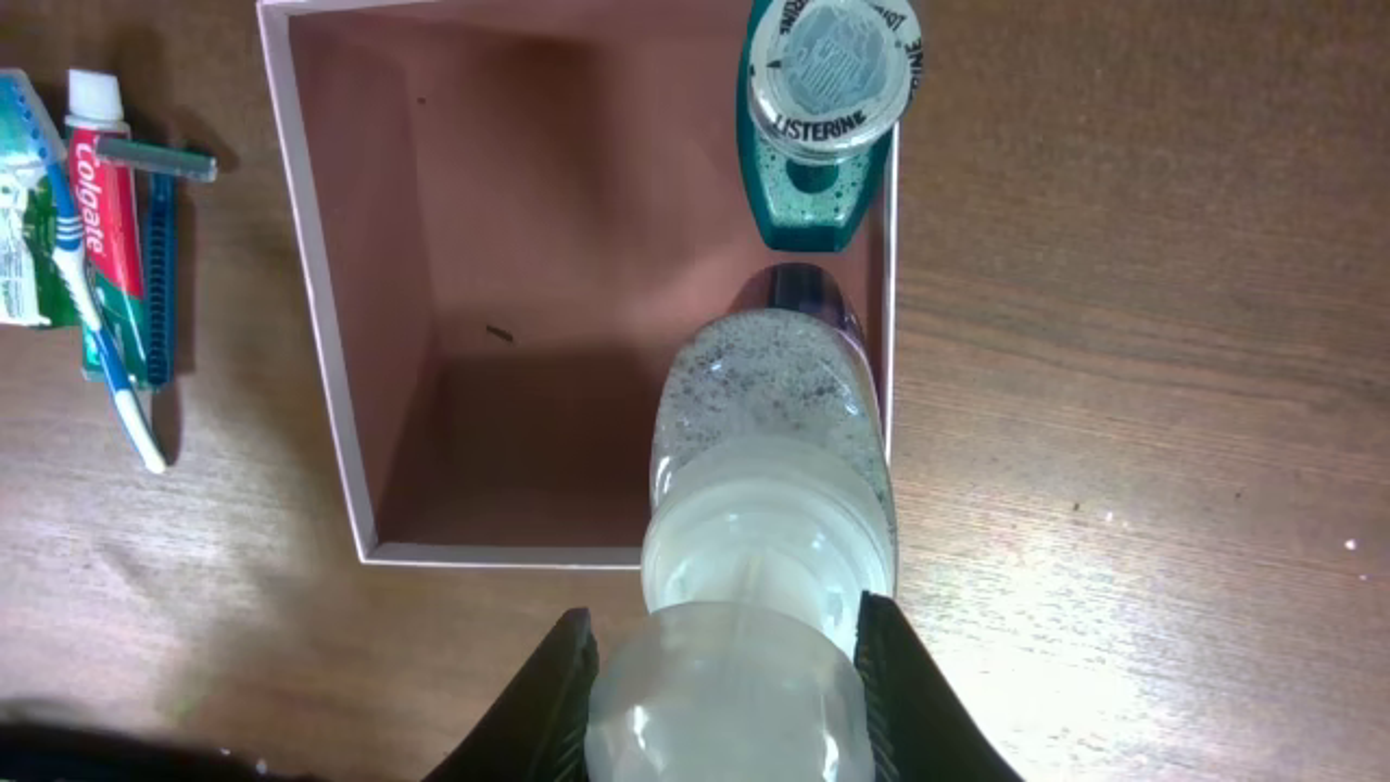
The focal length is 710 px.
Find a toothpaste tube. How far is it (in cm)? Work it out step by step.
Pixel: (103, 183)
Edges: (92, 73), (118, 347)
Apparent span = sqrt((118 - 92)^2 + (347 - 73)^2) = 275 px
Physical span: about 12.2 cm
Distance = focal length * physical span / apparent span = 710 * 12.2 / 275 = 31.5 cm
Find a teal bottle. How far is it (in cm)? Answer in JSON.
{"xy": [832, 51], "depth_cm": 12.7}
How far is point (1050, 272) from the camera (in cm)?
30.1
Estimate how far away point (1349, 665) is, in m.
0.339
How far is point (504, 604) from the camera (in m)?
0.372
